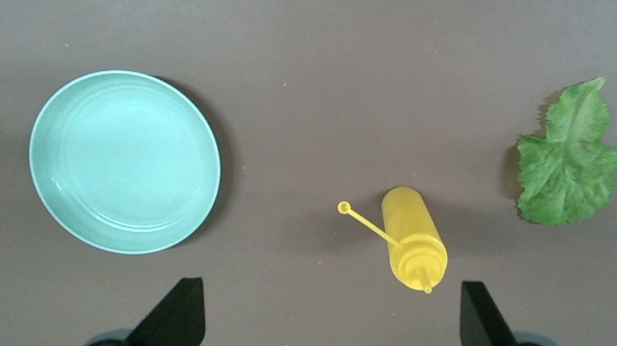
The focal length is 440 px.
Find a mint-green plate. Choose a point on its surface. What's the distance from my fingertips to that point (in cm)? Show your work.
Where the fingertips would meet: pixel (336, 291), depth ≈ 16.4 cm
Mint-green plate: pixel (127, 166), depth ≈ 47.7 cm
Forward = object depth - fingertip depth = 47.7 - 16.4 = 31.3 cm
Right of the fingertips ≈ -24.9 cm
Down from the fingertips ≈ -2.1 cm
Straight-line distance = sqrt(forward^2 + right^2 + down^2) = sqrt(31.3^2 + (-24.9)^2 + (-2.1)^2) = 40.1 cm
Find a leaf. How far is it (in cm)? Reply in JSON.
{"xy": [567, 169], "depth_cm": 47.5}
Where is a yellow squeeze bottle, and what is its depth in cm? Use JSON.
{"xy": [419, 254], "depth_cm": 34.9}
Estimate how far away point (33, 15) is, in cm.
45.4
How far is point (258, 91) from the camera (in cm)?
47.0
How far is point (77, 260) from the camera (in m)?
0.501
